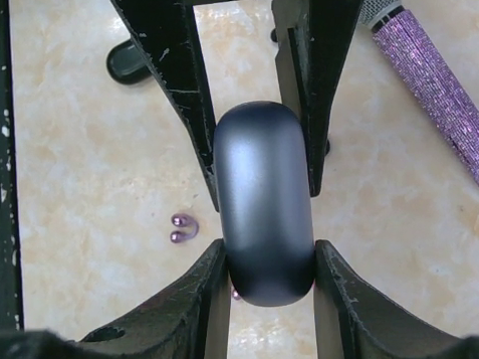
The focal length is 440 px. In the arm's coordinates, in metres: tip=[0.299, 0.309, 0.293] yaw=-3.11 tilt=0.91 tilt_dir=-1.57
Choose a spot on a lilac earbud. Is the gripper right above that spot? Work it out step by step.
Lilac earbud: at (181, 220)
Going straight down, the gripper lands at: (274, 249)
Error right in the image ~ -0.084 m
Error up in the image ~ 0.001 m
Image right, in the arm's axes = (cos(yaw), sin(yaw)) = (cos(-3.11), sin(-3.11)) = (-1.000, -0.032)
Image up, in the arm's axes = (-sin(yaw), cos(yaw)) = (0.032, -1.000)
Move = error right * image right + error up * image up = -0.084 * (-1.000, -0.032) + 0.001 * (0.032, -1.000) = (0.084, 0.002) m
Target = tip + move = (0.299, 0.309) + (0.084, 0.002) = (0.383, 0.311) m
Length of the move = sqrt(0.084**2 + 0.002**2) = 0.084 m
Lined up (within 0.02 m)? 0.084 >= 0.02, so no
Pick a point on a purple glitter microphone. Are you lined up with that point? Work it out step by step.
Purple glitter microphone: at (400, 35)
Going straight down, the gripper lands at: (274, 249)
Error right in the image ~ 0.116 m
Error up in the image ~ 0.167 m
Image right, in the arm's axes = (cos(yaw), sin(yaw)) = (cos(-3.11), sin(-3.11)) = (-1.000, -0.032)
Image up, in the arm's axes = (-sin(yaw), cos(yaw)) = (0.032, -1.000)
Move = error right * image right + error up * image up = 0.116 * (-1.000, -0.032) + 0.167 * (0.032, -1.000) = (-0.111, -0.171) m
Target = tip + move = (0.299, 0.309) + (-0.111, -0.171) = (0.188, 0.138) m
Length of the move = sqrt((-0.111)**2 + (-0.171)**2) = 0.204 m
Lined up (within 0.02 m)? 0.204 >= 0.02, so no
